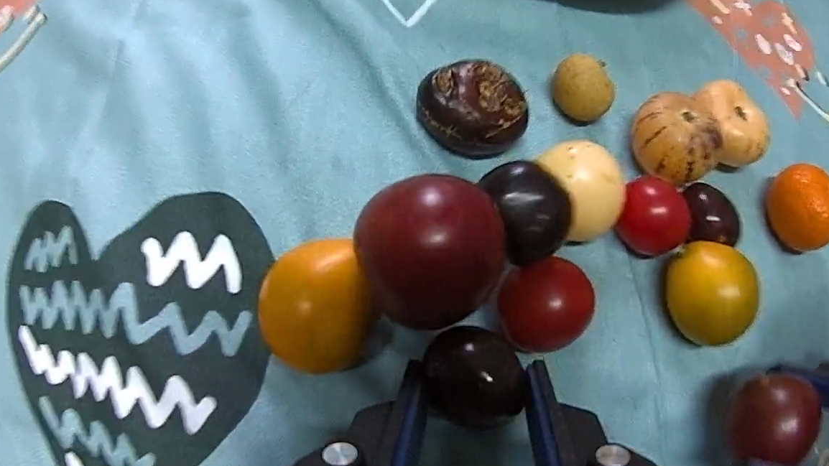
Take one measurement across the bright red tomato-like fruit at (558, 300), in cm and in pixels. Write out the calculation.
True size ≈ 3.2 cm
Opposite edges: (499, 323), (593, 288)
Size in the image = √((593 - 499)² + (323 - 288)²) = 100 px
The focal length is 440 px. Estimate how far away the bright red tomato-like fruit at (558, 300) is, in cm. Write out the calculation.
Distance from the camera = focal length × true size / size in the image = 440 × 3.2 / 100 = 14.1 cm
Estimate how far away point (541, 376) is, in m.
0.11
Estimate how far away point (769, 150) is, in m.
0.21
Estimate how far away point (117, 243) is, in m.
0.13
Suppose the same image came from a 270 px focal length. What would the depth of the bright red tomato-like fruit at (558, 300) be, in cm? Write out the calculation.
Distance from the camera = focal length × true size / size in the image = 270 × 3.2 / 100 = 8.6 cm
